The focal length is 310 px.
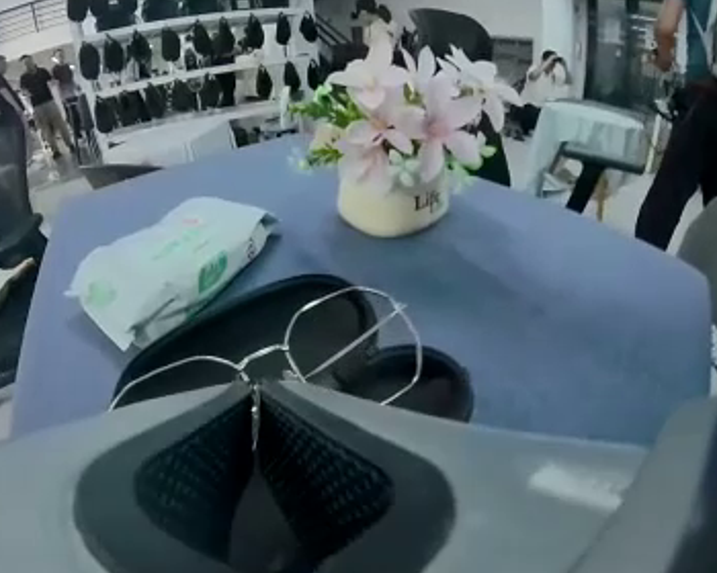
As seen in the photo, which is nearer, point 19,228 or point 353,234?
point 353,234

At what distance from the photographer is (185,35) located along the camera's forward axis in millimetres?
1623

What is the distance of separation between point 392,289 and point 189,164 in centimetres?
53.4

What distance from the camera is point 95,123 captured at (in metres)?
1.47

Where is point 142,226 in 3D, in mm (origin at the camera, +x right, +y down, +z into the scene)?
(-292, -77, 347)

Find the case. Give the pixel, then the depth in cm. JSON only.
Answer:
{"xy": [203, 334], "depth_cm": 20.8}

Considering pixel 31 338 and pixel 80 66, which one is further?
pixel 80 66

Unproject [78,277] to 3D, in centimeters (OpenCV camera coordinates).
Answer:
(-24.0, 0.2, 20.0)

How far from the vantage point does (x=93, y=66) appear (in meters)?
1.22

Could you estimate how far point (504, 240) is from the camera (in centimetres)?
34.1

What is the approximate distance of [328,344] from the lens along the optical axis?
220 millimetres

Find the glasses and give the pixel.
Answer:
(265, 353)

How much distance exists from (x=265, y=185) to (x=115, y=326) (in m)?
0.33

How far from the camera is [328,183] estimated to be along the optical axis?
0.46 m

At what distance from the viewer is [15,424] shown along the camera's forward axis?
130 mm

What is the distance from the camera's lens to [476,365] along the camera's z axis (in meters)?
0.22

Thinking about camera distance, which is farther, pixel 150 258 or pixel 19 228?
pixel 19 228

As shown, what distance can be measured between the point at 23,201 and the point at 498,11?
6207 mm

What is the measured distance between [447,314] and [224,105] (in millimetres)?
2642
